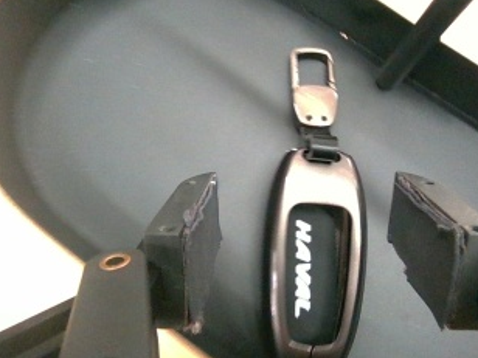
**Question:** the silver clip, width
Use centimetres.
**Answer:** 2.1 centimetres.

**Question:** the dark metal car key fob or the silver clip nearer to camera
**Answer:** The dark metal car key fob.

